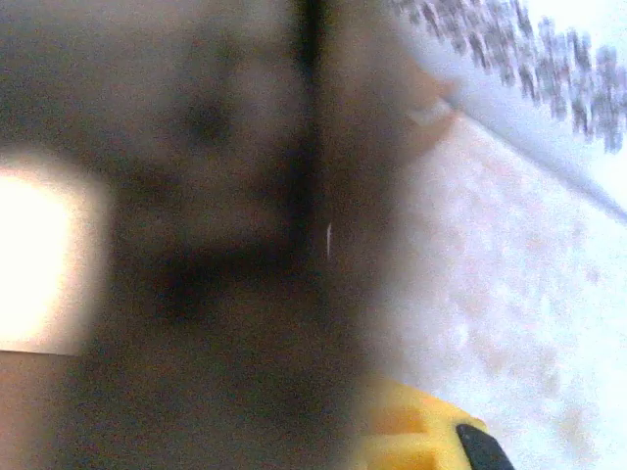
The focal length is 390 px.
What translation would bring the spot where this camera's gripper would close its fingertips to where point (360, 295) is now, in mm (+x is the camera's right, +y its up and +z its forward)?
(35, -8, 203)

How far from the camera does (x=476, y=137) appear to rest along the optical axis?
39.9cm

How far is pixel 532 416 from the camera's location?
0.896 ft

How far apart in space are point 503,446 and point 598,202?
270 millimetres

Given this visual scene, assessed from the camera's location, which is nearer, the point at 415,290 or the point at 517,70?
the point at 415,290

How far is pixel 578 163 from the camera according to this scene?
393mm

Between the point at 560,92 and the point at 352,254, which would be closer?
the point at 352,254

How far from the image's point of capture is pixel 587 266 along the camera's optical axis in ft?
1.13

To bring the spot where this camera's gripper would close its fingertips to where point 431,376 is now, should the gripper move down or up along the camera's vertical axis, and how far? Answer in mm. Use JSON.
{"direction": "down", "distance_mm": 63}

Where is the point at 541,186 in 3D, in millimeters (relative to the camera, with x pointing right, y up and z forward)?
(227, 52, 380)

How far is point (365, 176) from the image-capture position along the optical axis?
1.148ft

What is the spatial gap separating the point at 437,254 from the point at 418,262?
0.066 ft

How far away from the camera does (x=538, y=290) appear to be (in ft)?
1.06

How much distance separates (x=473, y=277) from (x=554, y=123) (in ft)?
0.65

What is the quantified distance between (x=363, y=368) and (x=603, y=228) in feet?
0.93

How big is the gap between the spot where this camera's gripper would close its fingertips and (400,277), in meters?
0.23

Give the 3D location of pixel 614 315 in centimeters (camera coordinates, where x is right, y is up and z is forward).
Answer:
(25.6, -6.5, 32.4)

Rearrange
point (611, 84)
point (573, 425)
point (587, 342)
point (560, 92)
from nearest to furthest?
1. point (573, 425)
2. point (587, 342)
3. point (611, 84)
4. point (560, 92)

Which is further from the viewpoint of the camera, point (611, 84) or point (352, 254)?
point (611, 84)

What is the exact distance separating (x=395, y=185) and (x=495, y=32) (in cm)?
18.4

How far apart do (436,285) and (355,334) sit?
0.08 m

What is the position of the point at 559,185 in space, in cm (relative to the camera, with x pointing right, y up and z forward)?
(24.9, 5.4, 38.6)

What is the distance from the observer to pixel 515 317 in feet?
1.01

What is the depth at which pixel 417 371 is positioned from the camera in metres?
0.28

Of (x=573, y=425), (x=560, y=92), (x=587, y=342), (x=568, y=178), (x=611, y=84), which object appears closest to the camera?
(x=573, y=425)

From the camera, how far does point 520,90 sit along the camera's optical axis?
389 mm
